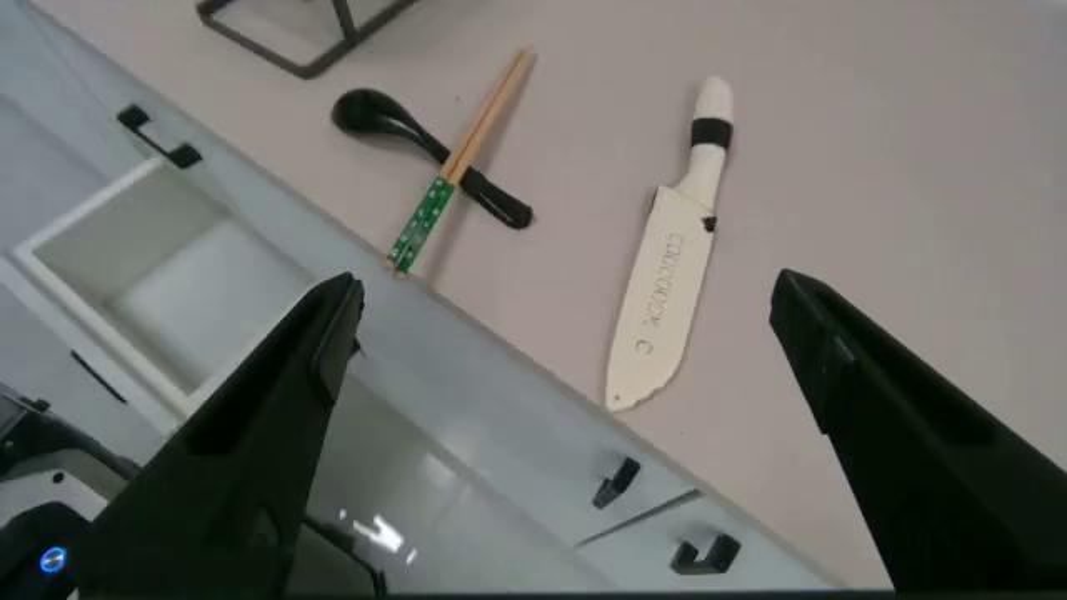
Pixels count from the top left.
Prompt: Is the breadth of the white knife smaller than 0.05 meters?
Response: yes

Prompt: I want to know how far the white knife is from the camera. Answer in metres. A rough figure will do.
Response: approx. 0.29 meters

Prompt: How far into the scene is the chopstick @ [409, 242], counting from the camera in metres? A rough figure will do.
Response: approx. 0.30 meters

